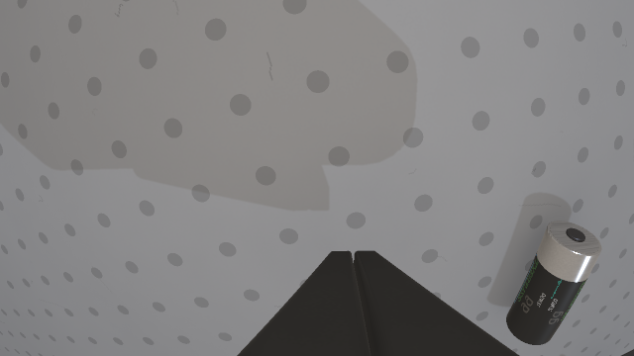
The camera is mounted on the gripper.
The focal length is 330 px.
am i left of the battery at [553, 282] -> Yes
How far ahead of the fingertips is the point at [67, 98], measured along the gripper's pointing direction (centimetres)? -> Approx. 2.0cm
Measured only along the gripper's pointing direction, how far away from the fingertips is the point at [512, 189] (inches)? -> Approx. 0.8in
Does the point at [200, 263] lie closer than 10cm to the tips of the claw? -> Yes
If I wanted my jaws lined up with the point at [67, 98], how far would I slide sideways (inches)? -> 3.9in to the left
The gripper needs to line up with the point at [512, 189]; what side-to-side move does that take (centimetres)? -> 6.1cm to the right
